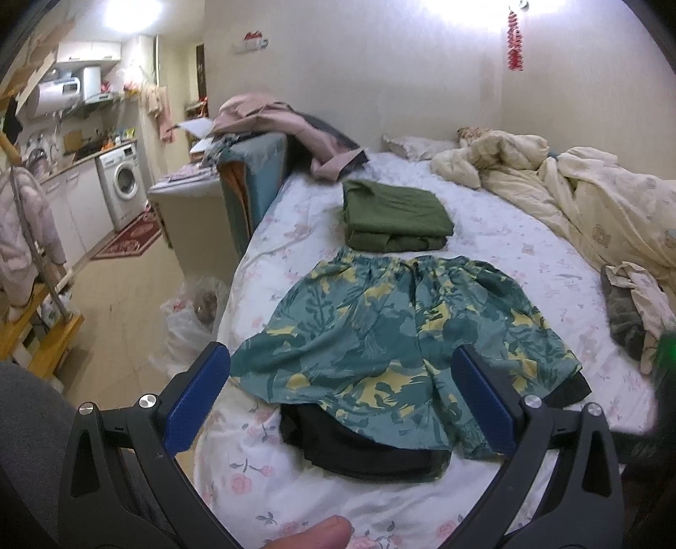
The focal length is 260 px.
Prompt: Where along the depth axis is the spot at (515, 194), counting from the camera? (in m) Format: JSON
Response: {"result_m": 0.821}

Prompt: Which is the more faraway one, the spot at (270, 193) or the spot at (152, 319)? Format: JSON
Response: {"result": "spot at (152, 319)"}

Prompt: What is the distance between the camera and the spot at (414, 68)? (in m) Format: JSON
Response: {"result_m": 1.266}

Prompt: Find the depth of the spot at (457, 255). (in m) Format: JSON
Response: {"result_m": 0.549}

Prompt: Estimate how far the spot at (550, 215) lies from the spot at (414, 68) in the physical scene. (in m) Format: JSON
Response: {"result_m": 1.306}

